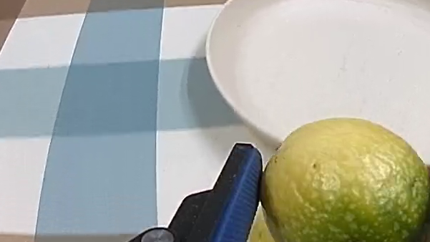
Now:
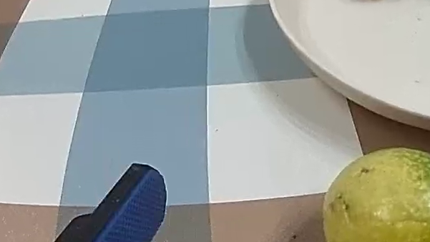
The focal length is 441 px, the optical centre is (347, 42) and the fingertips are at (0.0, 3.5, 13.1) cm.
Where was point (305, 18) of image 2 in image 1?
[238, 72]
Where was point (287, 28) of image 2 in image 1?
[220, 83]
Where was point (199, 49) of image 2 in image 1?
[149, 98]
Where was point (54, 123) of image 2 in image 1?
[27, 163]
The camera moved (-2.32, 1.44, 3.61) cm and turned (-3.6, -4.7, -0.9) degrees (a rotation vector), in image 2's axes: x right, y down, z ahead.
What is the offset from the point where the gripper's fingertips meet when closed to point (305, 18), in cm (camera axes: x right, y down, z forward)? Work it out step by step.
Same point in image 1: (238, 72)
Lens distortion: too large to triangulate
Depth ≈ 27.0 cm
Right of the camera = (x − centre x) × depth / focal length = (305 − 347) × 27.0 / 441 = -2.6 cm
Down from the camera = (y − centre y) × depth / focal length = (18 − 42) × 27.0 / 441 = -1.5 cm
Offset = (right, down, depth) − fingertips = (-2.6, -1.5, 27.0) − (0.0, 3.5, 13.1) = (-2.6, -5.0, 13.9) cm
Would closing now pinch that exact spot? no
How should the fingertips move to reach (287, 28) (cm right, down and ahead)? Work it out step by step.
Same point in image 1: (220, 83)
Lens distortion: too large to triangulate
Depth ≈ 24.3 cm
Right of the camera = (x − centre x) × depth / focal length = (287 − 347) × 24.3 / 441 = -3.3 cm
Down from the camera = (y − centre y) × depth / focal length = (28 − 42) × 24.3 / 441 = -0.8 cm
Offset = (right, down, depth) − fingertips = (-3.3, -0.8, 24.3) − (0.0, 3.5, 13.1) = (-3.3, -4.3, 11.2) cm
Would closing now pinch that exact spot? no
